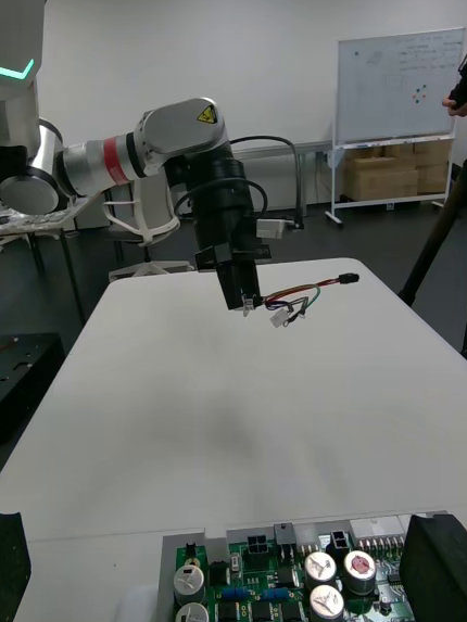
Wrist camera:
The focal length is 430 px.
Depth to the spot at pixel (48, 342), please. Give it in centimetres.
Around 214.9 centimetres
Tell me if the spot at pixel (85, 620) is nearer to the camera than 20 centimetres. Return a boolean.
False
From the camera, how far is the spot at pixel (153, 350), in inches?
Around 32.8 inches
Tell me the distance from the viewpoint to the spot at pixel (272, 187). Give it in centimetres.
Around 488.7 centimetres
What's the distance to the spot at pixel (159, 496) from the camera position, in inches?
Around 19.3 inches
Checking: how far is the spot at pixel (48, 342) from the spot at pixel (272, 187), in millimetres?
Around 3444 millimetres
